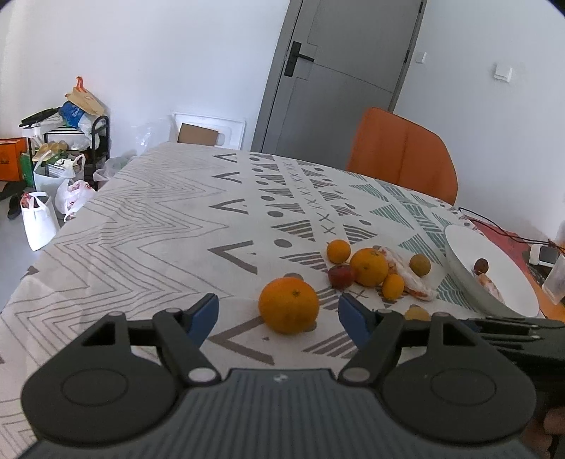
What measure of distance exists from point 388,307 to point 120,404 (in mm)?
240

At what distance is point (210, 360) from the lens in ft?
0.496

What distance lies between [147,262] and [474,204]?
4.155 ft

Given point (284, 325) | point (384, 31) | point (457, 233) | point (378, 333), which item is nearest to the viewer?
point (378, 333)

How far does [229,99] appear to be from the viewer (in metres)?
1.459

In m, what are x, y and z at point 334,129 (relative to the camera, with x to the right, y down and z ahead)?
(0.364, -0.717, 1.648)

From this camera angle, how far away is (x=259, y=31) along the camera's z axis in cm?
122.0

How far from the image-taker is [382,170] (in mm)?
778

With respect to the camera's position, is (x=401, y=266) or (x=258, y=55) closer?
(x=401, y=266)

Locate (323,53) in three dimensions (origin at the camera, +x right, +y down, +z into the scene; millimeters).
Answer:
(266, -1137, 1340)

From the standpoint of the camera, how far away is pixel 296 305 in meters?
0.172

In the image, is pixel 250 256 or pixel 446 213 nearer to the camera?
pixel 250 256

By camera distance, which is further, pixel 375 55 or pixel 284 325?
pixel 375 55

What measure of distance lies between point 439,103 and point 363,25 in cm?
70.7

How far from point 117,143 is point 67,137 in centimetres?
38.6

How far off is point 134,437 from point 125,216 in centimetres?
25.1

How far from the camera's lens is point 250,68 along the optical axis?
4.452 ft

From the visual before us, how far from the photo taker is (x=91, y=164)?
1.301 metres

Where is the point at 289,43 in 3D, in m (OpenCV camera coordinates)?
(0.051, -1.162, 1.281)

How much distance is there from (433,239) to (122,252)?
42.9 centimetres

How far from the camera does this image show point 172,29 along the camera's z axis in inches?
43.81

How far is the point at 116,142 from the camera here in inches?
57.47

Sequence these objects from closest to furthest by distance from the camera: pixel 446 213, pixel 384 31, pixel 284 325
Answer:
pixel 284 325, pixel 446 213, pixel 384 31
